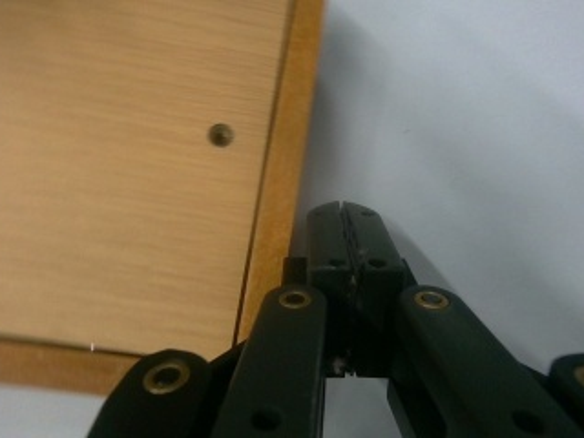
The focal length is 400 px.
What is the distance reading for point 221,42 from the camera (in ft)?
0.346

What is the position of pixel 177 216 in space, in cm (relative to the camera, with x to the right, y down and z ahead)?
(-2.8, -0.1, 9.9)

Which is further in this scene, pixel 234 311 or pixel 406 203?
pixel 406 203

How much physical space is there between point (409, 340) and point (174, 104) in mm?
80

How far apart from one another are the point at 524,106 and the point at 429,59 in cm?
3.4

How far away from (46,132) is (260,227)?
0.058m

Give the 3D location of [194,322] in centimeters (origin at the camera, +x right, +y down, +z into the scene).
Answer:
(-2.1, 2.2, 8.5)

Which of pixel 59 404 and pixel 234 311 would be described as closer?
pixel 234 311

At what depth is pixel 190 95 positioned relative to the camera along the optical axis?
10.3 cm

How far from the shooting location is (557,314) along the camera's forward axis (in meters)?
0.097

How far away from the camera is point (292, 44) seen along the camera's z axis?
0.338 ft

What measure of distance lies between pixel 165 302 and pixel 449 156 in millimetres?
90

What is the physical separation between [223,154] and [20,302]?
5.9cm

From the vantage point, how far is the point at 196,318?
3.34 inches

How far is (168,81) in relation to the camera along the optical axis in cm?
10.3

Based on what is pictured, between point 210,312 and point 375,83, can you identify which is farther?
point 375,83

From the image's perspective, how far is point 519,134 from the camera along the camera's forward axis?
0.385 feet

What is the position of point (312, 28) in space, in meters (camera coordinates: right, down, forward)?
(0.006, -0.050, 0.104)

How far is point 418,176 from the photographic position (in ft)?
0.388

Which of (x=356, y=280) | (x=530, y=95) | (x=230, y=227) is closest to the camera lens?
(x=356, y=280)

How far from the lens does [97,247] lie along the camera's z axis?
96mm

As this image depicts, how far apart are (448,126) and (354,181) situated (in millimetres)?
34

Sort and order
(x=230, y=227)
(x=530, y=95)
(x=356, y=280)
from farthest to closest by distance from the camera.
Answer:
(x=530, y=95)
(x=230, y=227)
(x=356, y=280)
